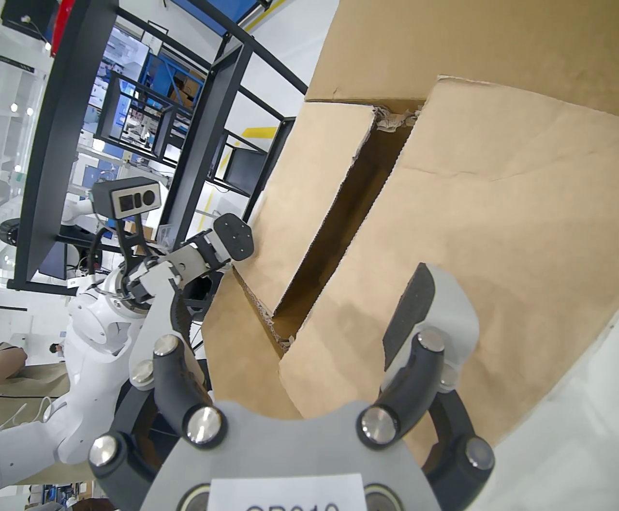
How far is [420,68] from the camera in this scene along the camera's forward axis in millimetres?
157

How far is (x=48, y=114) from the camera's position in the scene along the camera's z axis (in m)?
0.43

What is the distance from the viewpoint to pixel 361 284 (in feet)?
0.54

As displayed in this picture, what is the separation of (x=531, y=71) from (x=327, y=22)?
7.347ft

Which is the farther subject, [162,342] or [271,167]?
[271,167]

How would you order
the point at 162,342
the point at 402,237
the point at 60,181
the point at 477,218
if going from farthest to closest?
the point at 60,181 → the point at 402,237 → the point at 477,218 → the point at 162,342

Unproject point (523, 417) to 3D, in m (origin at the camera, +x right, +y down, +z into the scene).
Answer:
(0.100, 0.069, 0.095)

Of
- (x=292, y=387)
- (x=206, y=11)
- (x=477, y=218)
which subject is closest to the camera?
(x=477, y=218)

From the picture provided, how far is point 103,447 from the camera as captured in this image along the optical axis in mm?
61

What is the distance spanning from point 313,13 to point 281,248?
2527 mm

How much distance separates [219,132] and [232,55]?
0.26 metres

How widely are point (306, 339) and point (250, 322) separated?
9.8cm

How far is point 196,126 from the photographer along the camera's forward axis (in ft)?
2.71

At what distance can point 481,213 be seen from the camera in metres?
0.12

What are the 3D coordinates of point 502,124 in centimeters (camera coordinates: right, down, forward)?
(11.1, -7.4, 11.5)

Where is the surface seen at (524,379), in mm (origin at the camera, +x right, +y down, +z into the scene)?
(101, 52, 96)

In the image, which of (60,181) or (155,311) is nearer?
(155,311)

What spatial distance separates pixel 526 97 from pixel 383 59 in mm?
124

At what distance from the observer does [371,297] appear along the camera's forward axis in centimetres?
15.7

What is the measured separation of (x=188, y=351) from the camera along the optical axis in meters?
0.08

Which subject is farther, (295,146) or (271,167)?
(271,167)

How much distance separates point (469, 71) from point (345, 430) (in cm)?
20.1

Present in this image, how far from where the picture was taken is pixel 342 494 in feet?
0.17
